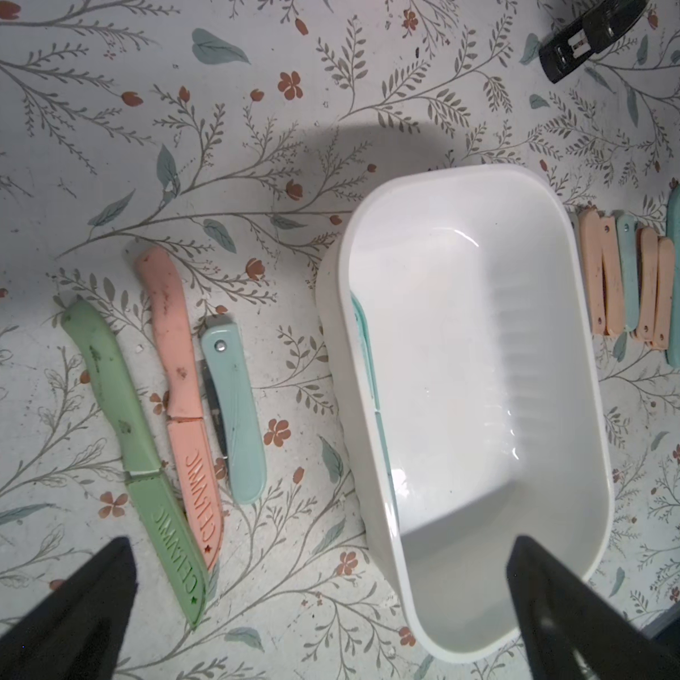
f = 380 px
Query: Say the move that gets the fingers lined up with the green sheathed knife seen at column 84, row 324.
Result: Left: 0.116 m, up: 0.010 m.
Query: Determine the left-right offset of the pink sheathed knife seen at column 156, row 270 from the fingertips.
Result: Left: 0.085 m.
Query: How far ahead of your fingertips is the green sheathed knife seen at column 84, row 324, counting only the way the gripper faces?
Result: 0.109 m.
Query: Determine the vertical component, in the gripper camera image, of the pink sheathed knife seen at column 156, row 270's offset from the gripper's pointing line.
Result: Up: 0.029 m.
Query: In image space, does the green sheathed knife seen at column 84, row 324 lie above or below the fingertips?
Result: Above.
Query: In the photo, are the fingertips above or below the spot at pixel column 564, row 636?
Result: Above.
